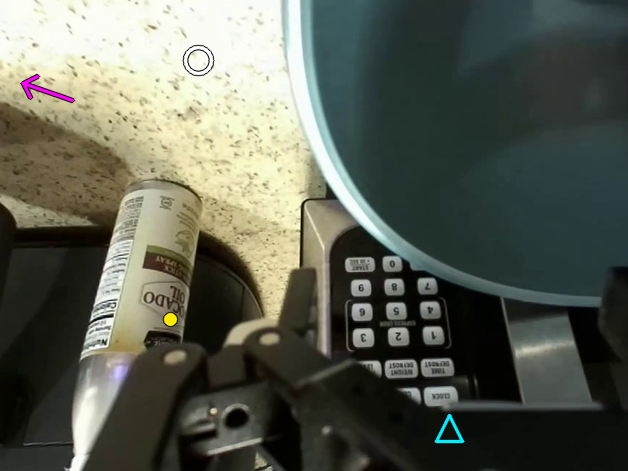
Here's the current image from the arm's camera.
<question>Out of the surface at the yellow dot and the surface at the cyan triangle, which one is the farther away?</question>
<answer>The surface at the yellow dot, it's more distant.</answer>
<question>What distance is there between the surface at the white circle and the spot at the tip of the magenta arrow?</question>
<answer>About 9.3 cm, straight-line.</answer>
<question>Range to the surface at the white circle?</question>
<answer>Roughly 27.1 cm.</answer>
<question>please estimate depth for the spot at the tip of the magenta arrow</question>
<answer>About 28.8 cm.</answer>
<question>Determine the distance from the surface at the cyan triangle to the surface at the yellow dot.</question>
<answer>26.2 cm or so.</answer>
